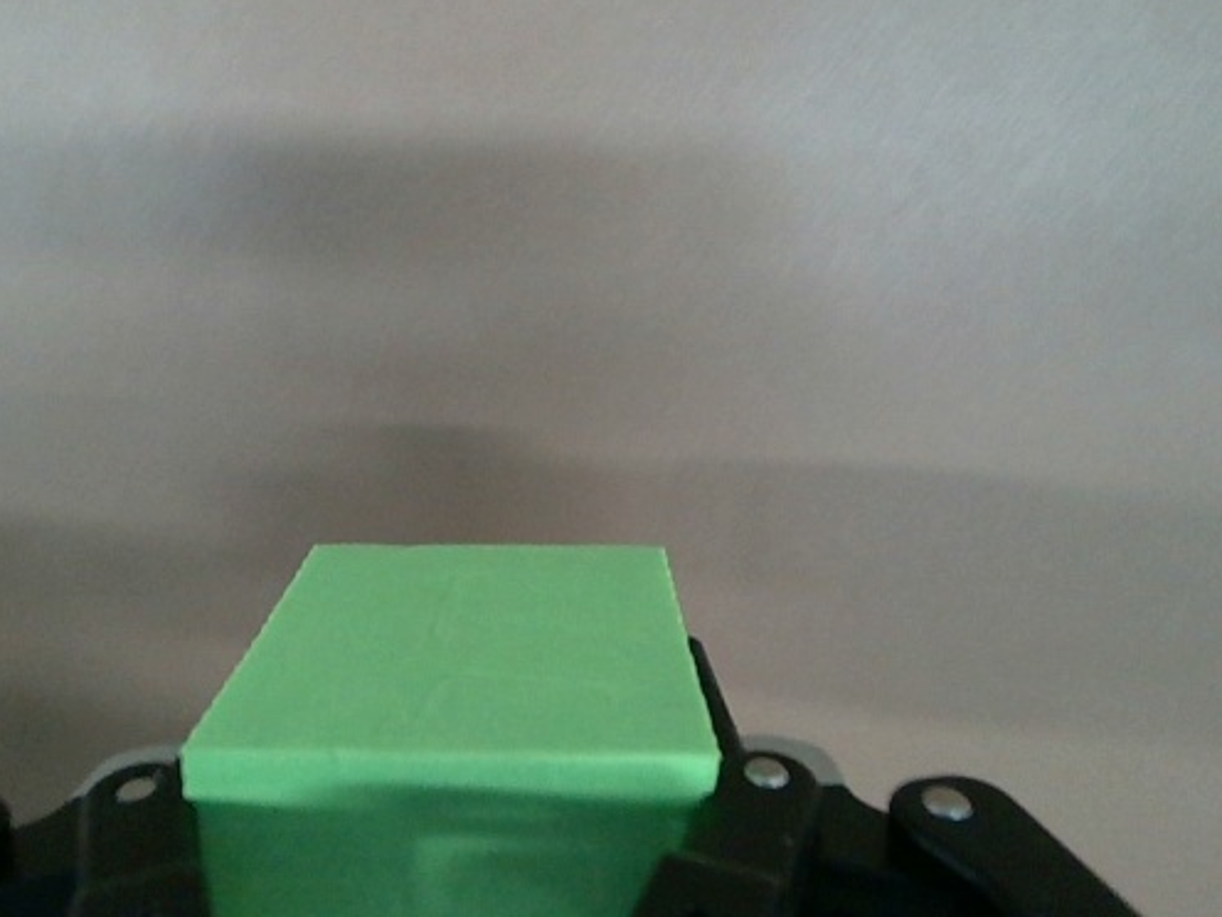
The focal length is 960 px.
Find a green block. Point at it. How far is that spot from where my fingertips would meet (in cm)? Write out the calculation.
Where the fingertips would meet: at (480, 676), depth ≈ 16.4 cm
Green block: at (452, 730), depth ≈ 10.8 cm
Forward = object depth - fingertip depth = 10.8 - 16.4 = -5.6 cm
Right of the fingertips ≈ 0.0 cm
Down from the fingertips ≈ -1.4 cm
Distance = √(forward² + right² + down²) = √((-5.6)² + 0.0² + (-1.4)²) = 5.8 cm
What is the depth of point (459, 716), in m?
0.11
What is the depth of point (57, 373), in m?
0.27
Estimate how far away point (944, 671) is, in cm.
24.9
